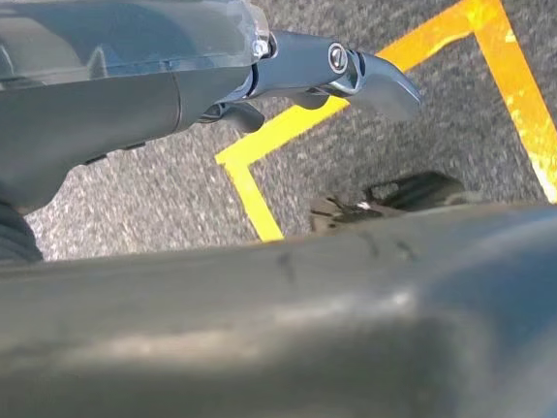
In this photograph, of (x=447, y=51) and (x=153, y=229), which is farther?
(x=153, y=229)

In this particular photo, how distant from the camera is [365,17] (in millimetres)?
560

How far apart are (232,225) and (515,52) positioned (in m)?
0.507

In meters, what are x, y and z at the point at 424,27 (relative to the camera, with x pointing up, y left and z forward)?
(0.239, -0.194, 0.538)

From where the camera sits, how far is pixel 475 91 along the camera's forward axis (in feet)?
1.772

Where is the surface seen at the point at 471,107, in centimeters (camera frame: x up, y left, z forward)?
(13.8, -26.1, 54.8)

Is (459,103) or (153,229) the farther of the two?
(153,229)

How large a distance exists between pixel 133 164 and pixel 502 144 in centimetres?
61.6

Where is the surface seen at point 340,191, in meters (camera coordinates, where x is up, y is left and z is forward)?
(0.027, -0.099, 0.657)

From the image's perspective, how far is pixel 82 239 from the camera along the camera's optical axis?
0.900 m

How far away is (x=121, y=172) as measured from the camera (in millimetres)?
803

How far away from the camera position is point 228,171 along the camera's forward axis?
71.9 cm

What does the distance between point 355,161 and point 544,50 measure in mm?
284

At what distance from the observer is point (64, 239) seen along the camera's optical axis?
921mm

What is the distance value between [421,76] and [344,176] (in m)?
0.184

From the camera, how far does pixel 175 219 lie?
794 millimetres

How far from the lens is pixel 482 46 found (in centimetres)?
51.9

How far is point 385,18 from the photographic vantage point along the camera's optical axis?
1.812 feet

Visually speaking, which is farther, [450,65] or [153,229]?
[153,229]

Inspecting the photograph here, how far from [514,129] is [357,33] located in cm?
25.0

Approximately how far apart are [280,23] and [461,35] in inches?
9.89
